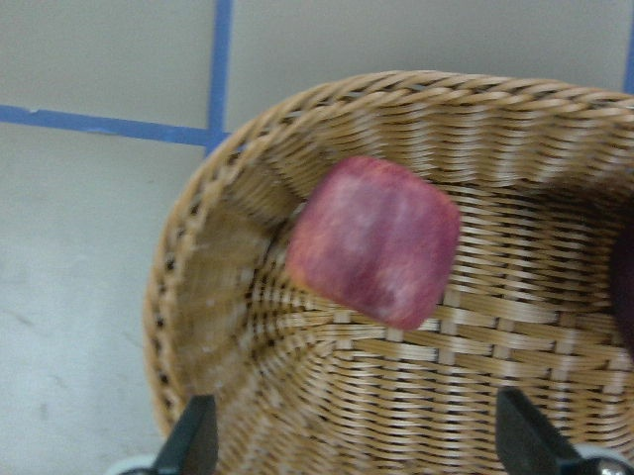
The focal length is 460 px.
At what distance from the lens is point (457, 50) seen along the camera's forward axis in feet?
0.861

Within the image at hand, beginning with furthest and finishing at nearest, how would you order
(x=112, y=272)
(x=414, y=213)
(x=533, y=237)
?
(x=112, y=272) → (x=533, y=237) → (x=414, y=213)

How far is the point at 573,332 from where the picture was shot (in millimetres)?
253

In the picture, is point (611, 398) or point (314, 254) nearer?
point (314, 254)

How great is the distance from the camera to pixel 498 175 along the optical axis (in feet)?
0.800

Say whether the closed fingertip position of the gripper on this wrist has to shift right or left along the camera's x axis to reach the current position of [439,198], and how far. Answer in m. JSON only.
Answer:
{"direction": "right", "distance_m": 0.041}

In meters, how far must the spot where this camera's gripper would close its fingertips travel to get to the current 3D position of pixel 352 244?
0.064

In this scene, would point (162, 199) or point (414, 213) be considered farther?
point (162, 199)

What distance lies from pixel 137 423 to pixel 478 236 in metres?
0.232

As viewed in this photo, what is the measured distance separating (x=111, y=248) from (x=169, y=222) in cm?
9.1

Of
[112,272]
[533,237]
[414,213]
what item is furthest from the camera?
[112,272]

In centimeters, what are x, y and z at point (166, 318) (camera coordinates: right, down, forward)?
(-6.8, 3.6, 20.7)

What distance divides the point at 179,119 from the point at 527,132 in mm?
187

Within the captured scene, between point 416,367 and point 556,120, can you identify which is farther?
point 416,367

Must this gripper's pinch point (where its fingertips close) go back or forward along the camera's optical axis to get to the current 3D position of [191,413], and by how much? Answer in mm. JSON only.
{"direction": "back", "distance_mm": 28}

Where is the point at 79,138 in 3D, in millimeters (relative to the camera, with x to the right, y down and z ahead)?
(-140, -58, 270)

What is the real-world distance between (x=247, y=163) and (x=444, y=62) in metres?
0.137

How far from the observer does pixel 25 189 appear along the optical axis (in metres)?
0.272

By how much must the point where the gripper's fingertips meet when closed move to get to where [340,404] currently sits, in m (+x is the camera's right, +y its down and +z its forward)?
(0.000, 0.037, 0.101)

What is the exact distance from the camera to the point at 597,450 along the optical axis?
0.256m

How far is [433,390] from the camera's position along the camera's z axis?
0.260 meters

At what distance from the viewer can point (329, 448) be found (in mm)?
260

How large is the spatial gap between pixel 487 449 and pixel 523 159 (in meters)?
0.162

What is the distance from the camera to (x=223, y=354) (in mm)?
244

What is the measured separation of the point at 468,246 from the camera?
254 millimetres

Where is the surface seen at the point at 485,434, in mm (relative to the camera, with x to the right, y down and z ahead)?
(93, 110, 257)
